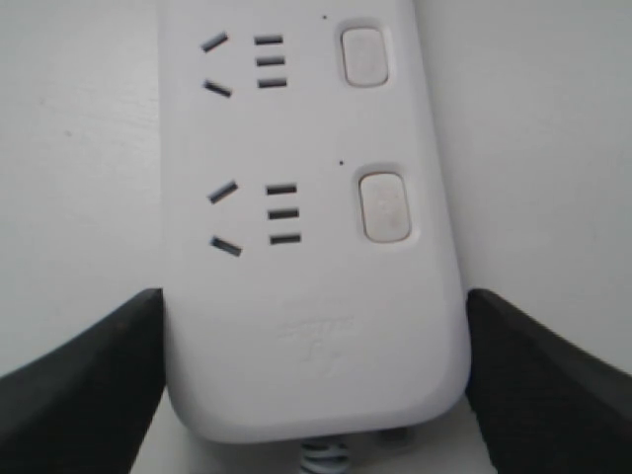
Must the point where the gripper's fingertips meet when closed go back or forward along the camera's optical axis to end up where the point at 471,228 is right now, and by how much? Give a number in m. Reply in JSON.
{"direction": "forward", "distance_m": 0.028}

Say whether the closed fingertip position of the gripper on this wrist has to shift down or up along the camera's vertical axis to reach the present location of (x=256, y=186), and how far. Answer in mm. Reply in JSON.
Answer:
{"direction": "up", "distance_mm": 39}

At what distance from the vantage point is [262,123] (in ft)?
0.378

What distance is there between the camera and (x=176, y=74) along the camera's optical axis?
118mm

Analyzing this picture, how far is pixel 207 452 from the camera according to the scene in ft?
0.433

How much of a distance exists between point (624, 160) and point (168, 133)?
0.136 meters

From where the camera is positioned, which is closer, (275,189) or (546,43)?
(275,189)

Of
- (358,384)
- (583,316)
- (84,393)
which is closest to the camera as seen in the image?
(84,393)

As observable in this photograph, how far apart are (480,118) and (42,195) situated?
0.138 meters

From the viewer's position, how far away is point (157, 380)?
0.370 ft

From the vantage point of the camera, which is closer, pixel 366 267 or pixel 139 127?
pixel 366 267

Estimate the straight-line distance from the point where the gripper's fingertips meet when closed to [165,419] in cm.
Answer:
5.1

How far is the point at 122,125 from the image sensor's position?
0.510 ft

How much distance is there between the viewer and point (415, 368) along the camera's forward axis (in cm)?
10.3

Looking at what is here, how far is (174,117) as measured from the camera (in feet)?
0.382

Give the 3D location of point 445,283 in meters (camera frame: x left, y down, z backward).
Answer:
(-0.029, 0.015, -0.108)

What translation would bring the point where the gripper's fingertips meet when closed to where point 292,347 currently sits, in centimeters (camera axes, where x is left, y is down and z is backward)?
(0.6, -0.4, 1.6)

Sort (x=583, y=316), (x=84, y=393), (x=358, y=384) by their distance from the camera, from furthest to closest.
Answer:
(x=583, y=316), (x=358, y=384), (x=84, y=393)

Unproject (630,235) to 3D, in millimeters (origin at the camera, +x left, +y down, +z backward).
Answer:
(-94, 6, -147)

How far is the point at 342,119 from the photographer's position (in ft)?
0.380

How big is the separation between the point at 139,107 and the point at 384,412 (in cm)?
11.7

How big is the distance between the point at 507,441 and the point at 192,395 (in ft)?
0.213

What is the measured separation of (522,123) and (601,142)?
0.025m

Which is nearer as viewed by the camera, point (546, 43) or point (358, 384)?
point (358, 384)

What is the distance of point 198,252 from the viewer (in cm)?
10.8

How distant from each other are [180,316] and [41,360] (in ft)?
0.092

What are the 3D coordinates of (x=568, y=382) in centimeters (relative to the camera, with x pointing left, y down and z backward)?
(-4.0, 2.7, -7.8)
